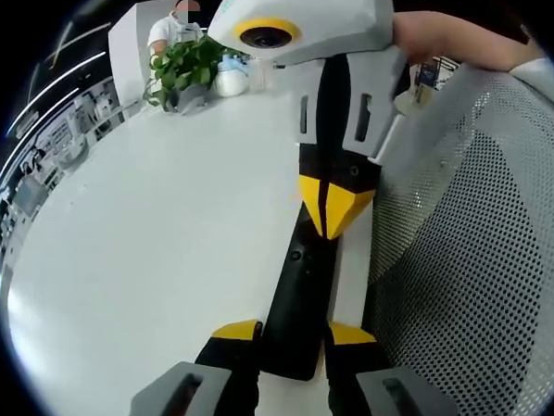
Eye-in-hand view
Point to a slim black plastic remote control.
x=302, y=303

Find a white tabletop and give the pixel.
x=154, y=229

